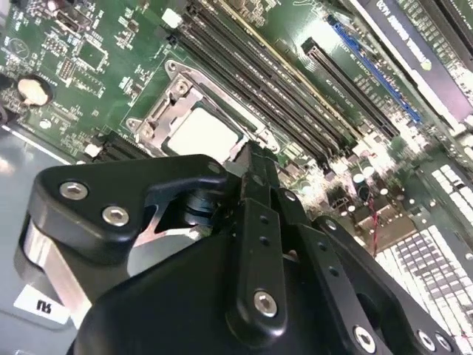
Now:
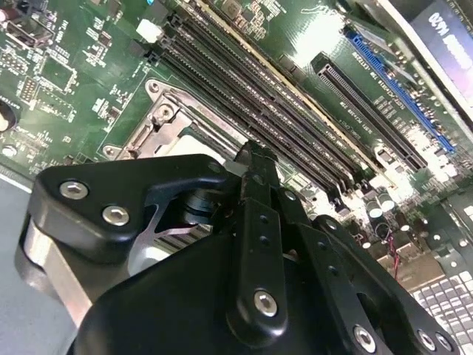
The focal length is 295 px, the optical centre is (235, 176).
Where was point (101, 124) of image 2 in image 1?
[126, 99]
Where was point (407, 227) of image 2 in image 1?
[386, 191]
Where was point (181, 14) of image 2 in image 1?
[197, 5]
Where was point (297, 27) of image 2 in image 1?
[290, 16]
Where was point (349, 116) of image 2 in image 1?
[333, 92]
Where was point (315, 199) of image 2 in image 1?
[306, 166]
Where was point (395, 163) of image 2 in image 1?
[374, 133]
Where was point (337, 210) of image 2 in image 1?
[325, 173]
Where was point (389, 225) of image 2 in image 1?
[370, 189]
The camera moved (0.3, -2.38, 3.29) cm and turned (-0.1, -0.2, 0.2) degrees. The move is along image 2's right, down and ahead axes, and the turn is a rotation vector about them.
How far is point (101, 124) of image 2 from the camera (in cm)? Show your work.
Match in image 1: (126, 99)
Lens distortion: small
Corrected for the turn = (126, 99) rotated by (0.1, 0.2, -0.2) degrees = (127, 99)
Shift in x = 127 - 101 = 26 px
Pixels from centre = 127 - 235 = -108 px
Depth = (focal length * move right - pixels from centre * move ahead) / shift = (295 * 0.3 - (-108) * 3.29) / 26 = (88.5 - (-355.32)) / 26 = 443.82 / 26 = 17.1 cm
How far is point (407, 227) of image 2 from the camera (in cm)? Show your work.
Match in image 1: (386, 191)
Lens distortion: small
Corrected for the turn = (386, 191) rotated by (0.1, 0.2, -0.2) degrees = (387, 190)
Shift in y = 190 - 227 = -37 px
Pixels from centre = 190 - 176 = 14 px
Depth = (focal length * move down - pixels from centre * move ahead) / shift = (295 * (-2.38) - 14 * 3.29) / (-37) = (-702.1 - 46.06) / (-37) = -748.16 / (-37) = 20.2 cm
